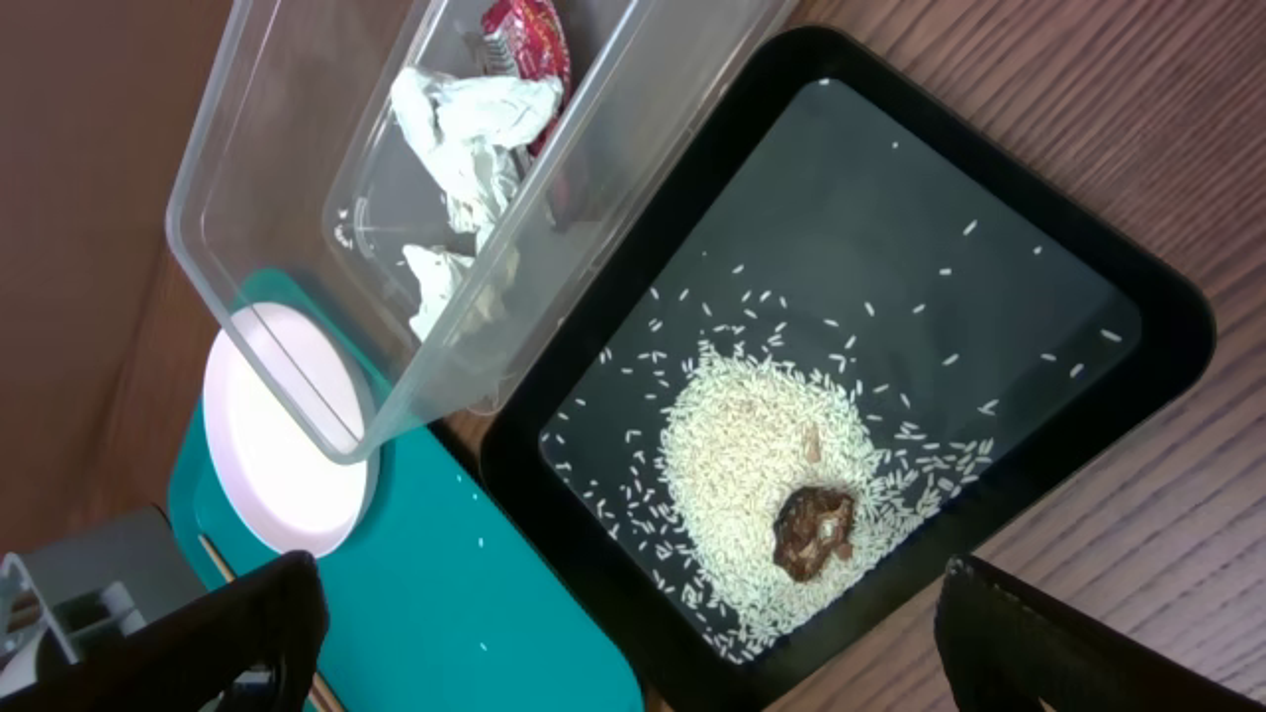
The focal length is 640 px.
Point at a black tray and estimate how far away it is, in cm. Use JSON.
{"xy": [1128, 295], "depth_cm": 23.4}
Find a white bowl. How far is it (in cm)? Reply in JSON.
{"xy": [301, 495], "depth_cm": 48.4}
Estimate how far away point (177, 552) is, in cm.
58.2
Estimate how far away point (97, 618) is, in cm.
51.8
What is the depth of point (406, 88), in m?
0.33
